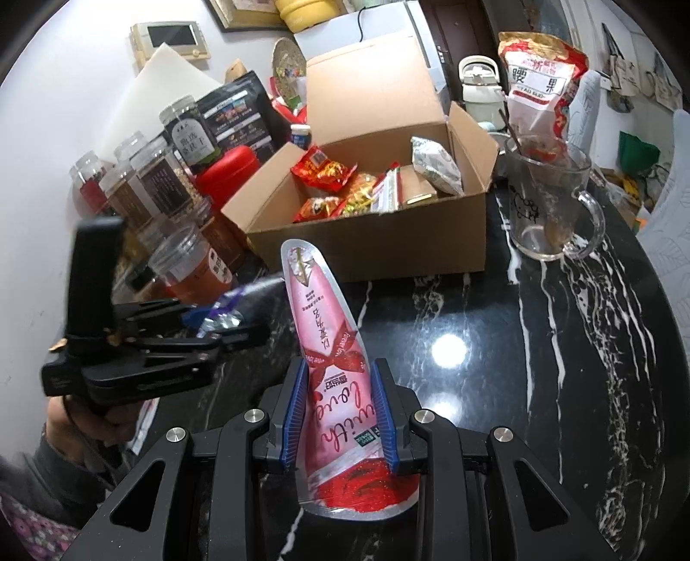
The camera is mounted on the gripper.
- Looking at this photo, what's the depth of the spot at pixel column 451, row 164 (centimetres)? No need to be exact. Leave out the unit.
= 30
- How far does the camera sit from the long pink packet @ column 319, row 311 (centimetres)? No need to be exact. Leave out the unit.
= 13
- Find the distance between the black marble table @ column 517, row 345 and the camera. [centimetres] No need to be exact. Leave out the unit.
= 18
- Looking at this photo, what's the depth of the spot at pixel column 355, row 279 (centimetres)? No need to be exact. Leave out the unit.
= 28
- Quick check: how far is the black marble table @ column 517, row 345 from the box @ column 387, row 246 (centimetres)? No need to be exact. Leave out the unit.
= 14
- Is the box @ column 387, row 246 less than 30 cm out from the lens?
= Yep
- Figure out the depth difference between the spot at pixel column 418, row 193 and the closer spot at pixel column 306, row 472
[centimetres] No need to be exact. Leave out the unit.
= 18
